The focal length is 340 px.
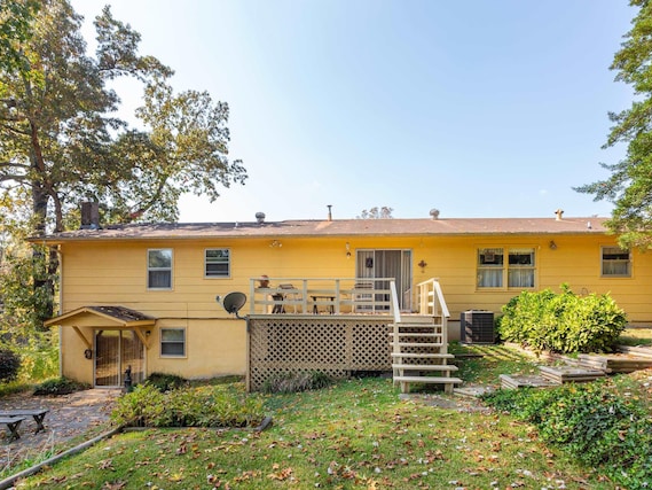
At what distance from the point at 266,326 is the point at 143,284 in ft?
16.1

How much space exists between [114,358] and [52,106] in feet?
31.5

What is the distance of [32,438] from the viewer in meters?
6.43

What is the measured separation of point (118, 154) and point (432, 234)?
540 inches

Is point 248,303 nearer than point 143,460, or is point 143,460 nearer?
point 143,460

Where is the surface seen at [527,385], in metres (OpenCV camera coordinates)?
(3.33, 2.31, 5.56)

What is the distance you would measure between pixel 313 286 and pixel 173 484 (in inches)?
282

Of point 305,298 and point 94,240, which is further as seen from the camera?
point 94,240

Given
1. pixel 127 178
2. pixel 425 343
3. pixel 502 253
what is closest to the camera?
pixel 425 343

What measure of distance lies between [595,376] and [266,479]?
224 inches

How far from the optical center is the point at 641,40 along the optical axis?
653 cm

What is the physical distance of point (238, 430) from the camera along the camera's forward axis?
473 cm

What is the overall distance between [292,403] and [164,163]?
52.8ft

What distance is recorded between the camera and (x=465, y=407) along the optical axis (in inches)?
203

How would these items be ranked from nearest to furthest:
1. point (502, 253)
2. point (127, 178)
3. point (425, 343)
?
point (425, 343) < point (502, 253) < point (127, 178)

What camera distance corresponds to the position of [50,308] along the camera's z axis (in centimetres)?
1387

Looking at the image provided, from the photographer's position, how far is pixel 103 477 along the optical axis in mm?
3578

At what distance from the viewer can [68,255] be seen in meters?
11.1

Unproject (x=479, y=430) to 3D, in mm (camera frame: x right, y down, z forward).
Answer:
(1945, 2346, 4285)

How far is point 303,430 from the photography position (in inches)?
185

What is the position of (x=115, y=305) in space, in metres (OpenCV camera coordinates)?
(-6.53, 1.89, 10.91)

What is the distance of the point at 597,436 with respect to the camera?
353 cm

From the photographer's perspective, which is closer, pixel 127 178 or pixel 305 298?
pixel 305 298
